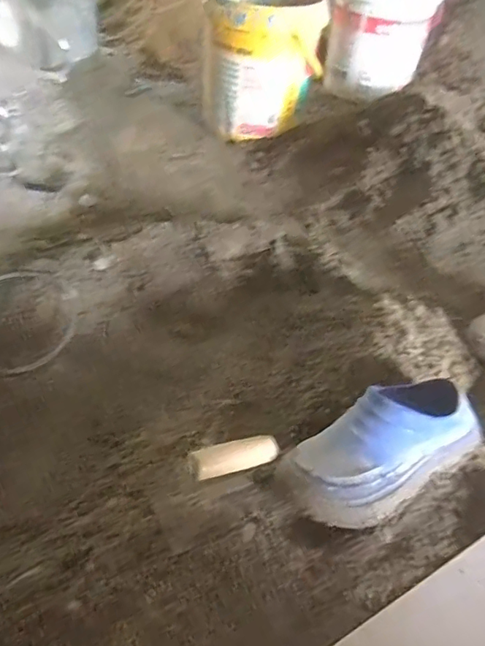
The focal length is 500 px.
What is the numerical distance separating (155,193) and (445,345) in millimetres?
774

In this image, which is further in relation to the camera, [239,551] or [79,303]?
[79,303]

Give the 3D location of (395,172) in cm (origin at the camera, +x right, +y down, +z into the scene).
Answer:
(32.4, -31.8, 107.9)

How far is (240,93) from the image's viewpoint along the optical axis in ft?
4.249

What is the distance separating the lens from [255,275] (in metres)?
0.945

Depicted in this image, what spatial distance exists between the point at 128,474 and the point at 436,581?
1.223 feet

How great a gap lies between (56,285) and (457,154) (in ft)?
2.654

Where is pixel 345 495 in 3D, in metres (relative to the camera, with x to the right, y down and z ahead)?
(0.111, 0.186, 0.549)

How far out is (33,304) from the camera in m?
0.822

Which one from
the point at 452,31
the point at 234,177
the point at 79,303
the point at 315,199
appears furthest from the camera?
the point at 452,31

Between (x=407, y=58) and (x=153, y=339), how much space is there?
1294 millimetres

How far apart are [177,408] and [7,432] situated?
245 mm

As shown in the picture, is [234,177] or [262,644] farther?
[234,177]

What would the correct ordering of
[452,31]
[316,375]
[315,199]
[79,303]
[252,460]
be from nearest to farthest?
[252,460] → [316,375] → [79,303] → [315,199] → [452,31]

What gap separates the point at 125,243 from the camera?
0.976 meters

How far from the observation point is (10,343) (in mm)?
795

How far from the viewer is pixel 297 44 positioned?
1.233 meters

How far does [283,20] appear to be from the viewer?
1.182 m

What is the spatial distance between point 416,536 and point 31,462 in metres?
0.506

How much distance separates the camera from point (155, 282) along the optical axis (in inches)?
36.99

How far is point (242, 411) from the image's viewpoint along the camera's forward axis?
2.408ft

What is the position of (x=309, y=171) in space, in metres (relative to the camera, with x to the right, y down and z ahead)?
(0.168, -0.381, 1.274)

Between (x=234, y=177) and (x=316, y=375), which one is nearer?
(x=316, y=375)
